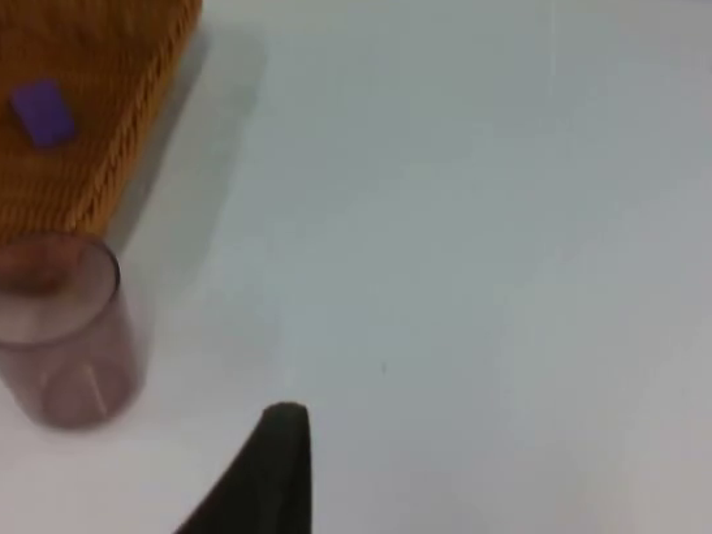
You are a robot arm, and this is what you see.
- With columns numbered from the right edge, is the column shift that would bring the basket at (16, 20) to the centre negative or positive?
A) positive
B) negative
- B) negative
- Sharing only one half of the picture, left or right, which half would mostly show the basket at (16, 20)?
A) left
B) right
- A) left
